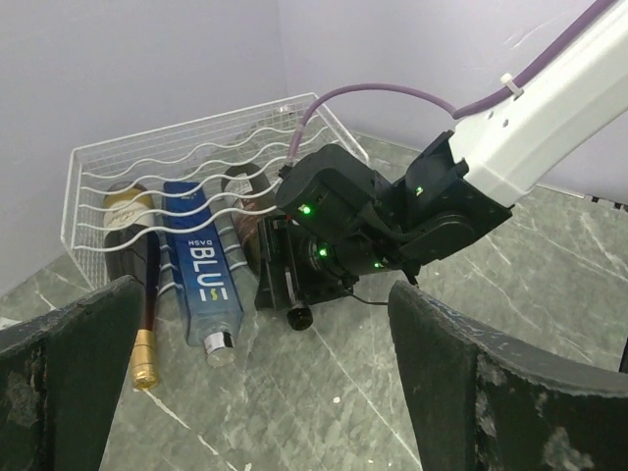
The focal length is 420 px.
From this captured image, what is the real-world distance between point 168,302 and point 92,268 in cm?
10.6

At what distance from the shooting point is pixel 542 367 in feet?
0.256

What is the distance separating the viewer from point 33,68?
1.712 feet

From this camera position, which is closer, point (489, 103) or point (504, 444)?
point (504, 444)

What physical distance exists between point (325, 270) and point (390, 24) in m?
0.524

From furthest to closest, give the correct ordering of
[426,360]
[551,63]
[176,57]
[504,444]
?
[176,57]
[551,63]
[426,360]
[504,444]

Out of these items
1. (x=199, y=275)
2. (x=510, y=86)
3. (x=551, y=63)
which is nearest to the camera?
(x=551, y=63)

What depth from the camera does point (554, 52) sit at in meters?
0.281

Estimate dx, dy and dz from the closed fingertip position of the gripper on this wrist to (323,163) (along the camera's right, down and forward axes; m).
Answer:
(0.025, -0.074, 0.182)

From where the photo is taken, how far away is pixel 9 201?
1.808 feet

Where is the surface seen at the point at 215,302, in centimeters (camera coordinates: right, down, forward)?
(-11.0, 7.5, 46.2)

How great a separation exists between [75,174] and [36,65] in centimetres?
14.7

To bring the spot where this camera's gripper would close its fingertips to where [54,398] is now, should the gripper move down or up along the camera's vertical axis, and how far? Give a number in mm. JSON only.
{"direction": "down", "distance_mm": 18}

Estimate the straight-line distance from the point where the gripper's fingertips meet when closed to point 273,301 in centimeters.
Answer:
31.3

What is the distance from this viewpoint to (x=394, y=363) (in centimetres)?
48.1

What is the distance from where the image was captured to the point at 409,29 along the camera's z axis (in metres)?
0.727

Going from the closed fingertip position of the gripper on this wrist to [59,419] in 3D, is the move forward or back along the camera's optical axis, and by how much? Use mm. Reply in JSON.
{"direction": "back", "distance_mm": 57}

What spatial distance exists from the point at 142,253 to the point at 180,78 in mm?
343

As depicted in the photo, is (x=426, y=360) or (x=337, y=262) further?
(x=337, y=262)

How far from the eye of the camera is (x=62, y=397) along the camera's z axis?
92mm

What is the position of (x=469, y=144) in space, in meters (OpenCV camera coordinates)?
(0.112, -0.066, 0.317)

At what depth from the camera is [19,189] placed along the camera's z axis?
0.556 m

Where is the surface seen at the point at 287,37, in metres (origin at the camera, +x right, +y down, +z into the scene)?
(-0.055, -0.410, 0.877)

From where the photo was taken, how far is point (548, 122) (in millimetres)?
281

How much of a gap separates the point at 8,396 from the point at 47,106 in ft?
1.986

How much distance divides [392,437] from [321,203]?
0.820 feet

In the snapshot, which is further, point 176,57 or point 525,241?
point 176,57
